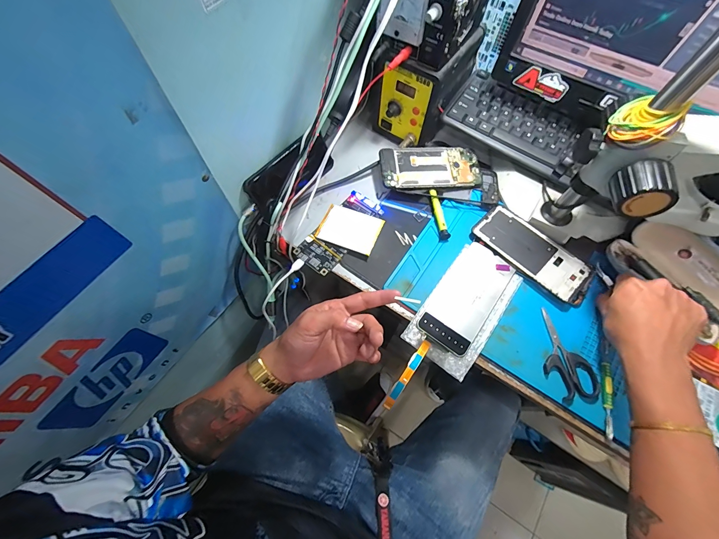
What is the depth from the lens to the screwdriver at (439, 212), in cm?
48.1
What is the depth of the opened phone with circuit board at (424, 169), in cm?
50.3
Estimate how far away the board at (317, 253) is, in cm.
45.6
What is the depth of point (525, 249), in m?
0.448
